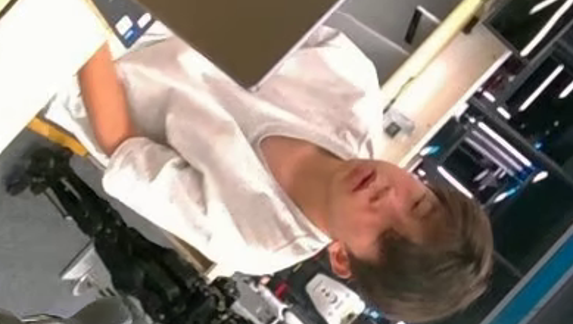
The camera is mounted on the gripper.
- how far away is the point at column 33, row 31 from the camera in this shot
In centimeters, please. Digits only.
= 54.8
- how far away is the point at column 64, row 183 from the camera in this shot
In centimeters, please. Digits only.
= 216.7
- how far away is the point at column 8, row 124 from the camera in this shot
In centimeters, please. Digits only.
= 61.4
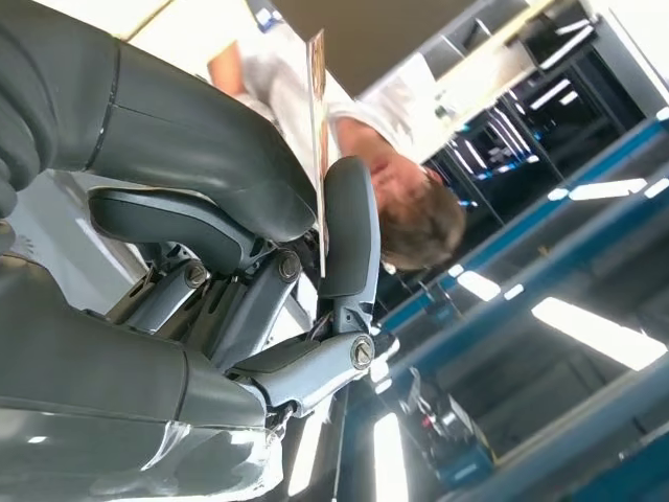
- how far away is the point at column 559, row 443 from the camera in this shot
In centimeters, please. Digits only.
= 207.9
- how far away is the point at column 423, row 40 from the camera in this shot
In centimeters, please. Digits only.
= 34.8
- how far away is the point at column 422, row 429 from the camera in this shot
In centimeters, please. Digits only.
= 210.9
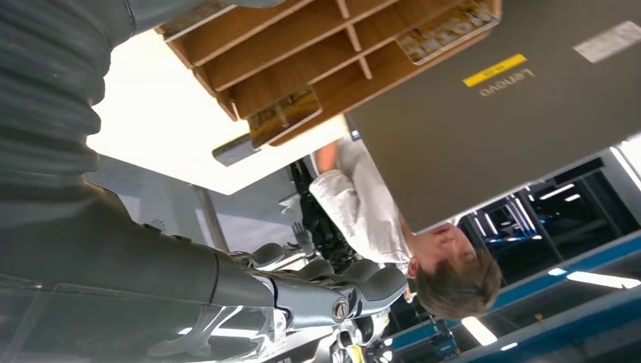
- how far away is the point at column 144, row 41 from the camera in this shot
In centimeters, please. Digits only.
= 27.7
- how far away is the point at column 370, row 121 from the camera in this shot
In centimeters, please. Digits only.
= 39.0
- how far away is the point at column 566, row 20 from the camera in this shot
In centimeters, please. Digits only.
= 36.3
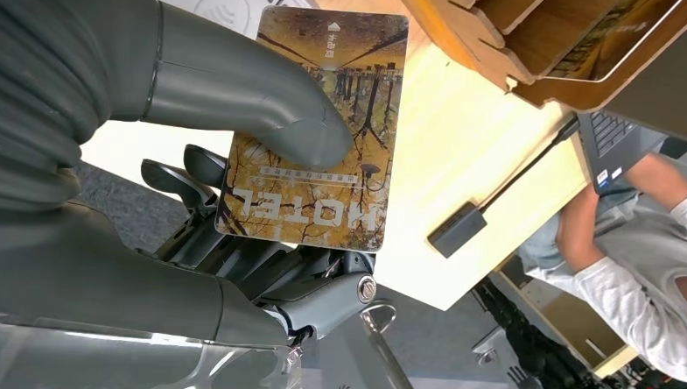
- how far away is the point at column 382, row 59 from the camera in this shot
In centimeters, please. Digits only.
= 12.8
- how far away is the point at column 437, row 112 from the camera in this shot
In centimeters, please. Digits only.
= 33.5
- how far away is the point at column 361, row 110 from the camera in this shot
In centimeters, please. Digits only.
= 12.4
